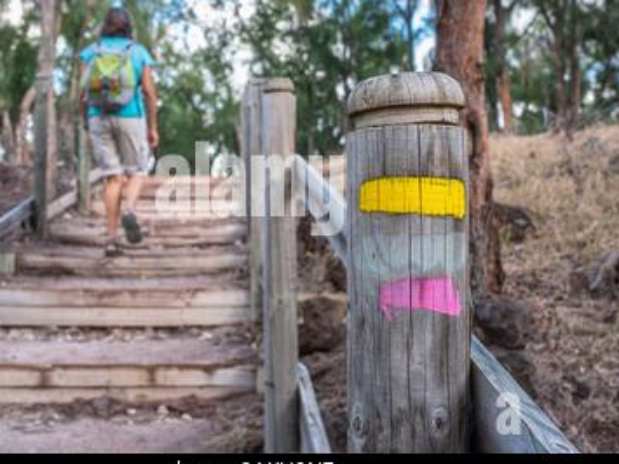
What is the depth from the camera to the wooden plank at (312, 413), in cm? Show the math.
Opposite edges: (302, 362), (306, 452)
Actual size parallel to the image plane ≈ 27.4 cm
Size in pixels = √((306 − 302)² + (452 − 362)²) = 90 px
Focal length ≈ 720 px
Depth = focal length × actual size ÷ size in pixels = 720 × 27.4 ÷ 90 = 219.2 cm
